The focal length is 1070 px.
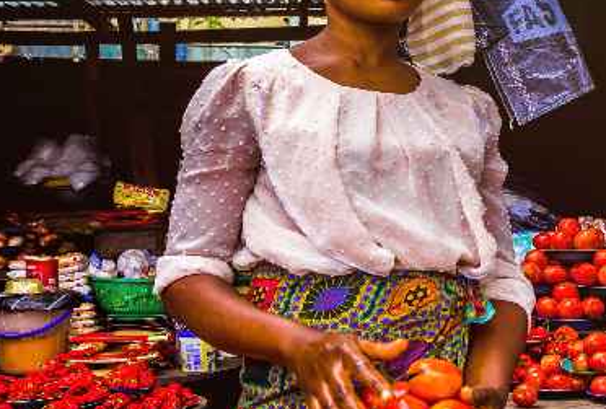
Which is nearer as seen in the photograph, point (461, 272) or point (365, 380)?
point (365, 380)

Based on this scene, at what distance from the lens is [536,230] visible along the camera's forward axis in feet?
19.6

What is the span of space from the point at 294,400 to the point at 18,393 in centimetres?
346

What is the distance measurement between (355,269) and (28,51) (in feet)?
31.3

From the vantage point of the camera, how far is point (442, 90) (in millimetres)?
2069

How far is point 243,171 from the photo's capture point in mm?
1868

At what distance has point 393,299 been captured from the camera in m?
1.86

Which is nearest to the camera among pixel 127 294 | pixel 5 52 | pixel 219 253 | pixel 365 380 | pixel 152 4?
pixel 365 380

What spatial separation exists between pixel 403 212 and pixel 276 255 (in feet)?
0.76

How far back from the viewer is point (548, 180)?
745cm

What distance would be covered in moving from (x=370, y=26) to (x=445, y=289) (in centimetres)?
51

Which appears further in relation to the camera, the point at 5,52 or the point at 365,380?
the point at 5,52

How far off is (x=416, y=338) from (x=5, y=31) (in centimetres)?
846

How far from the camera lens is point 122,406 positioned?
200 inches

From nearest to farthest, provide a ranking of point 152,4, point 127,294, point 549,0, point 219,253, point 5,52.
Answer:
point 219,253, point 549,0, point 127,294, point 152,4, point 5,52

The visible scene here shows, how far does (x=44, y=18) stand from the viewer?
921cm

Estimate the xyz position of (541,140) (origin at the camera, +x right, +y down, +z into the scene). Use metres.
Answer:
(1.67, -0.44, 7.45)

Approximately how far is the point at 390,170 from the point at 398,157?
27 millimetres

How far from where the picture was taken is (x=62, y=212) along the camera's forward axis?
27.1 ft

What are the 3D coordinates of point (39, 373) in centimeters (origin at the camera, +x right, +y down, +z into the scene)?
(-132, 85, 546)

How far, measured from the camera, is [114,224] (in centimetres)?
726

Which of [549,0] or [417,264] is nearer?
[417,264]

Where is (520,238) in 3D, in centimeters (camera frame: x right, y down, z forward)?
(107, 17, 523)
